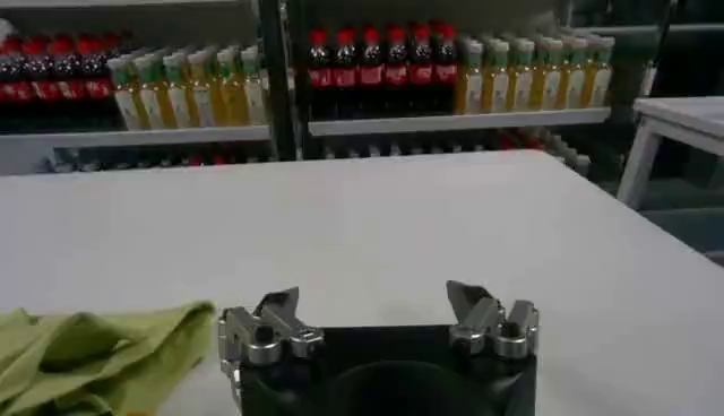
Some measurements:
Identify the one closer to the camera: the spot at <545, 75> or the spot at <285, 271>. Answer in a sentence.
Between the spot at <545, 75> and the spot at <285, 271>, the one that comes first in depth is the spot at <285, 271>.
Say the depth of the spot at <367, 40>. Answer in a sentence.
In this image, the depth of the spot at <367, 40> is roughly 1.007 metres.
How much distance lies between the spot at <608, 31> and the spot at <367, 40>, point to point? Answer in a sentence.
A string stretched from the spot at <608, 31> to the spot at <367, 40> would measure 0.736 metres.
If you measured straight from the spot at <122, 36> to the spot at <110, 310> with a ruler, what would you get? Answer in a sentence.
The estimated distance from the spot at <110, 310> to the spot at <122, 36> is 1.179 metres.
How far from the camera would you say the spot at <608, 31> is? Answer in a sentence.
Along the camera's viewing axis, the spot at <608, 31> is 1.097 metres out.
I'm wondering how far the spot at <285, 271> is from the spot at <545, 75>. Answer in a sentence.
From the spot at <545, 75> to the spot at <285, 271> it is 1.030 metres.
